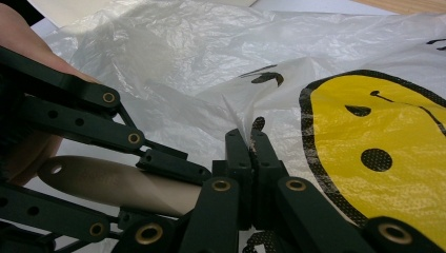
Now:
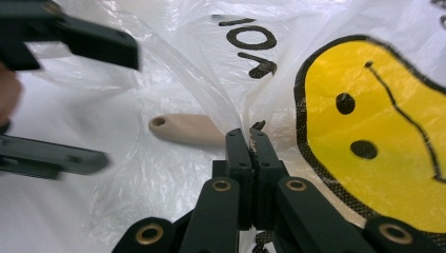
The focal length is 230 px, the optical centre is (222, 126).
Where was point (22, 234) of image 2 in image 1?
out of view
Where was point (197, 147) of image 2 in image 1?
hidden
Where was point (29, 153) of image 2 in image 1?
moved
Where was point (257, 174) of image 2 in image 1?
on the gripper
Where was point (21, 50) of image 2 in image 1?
moved
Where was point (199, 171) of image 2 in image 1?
hidden
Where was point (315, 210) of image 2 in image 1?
on the gripper
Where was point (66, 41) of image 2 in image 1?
moved
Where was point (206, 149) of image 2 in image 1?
hidden
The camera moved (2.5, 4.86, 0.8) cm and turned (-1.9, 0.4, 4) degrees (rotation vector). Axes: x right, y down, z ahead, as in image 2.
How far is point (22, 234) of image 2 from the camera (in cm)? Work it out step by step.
Same point in image 1: out of view, so can't triangulate
Depth ≈ 17.8 cm
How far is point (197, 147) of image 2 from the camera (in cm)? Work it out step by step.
Same point in image 1: hidden, so can't triangulate
Depth ≈ 17.8 cm
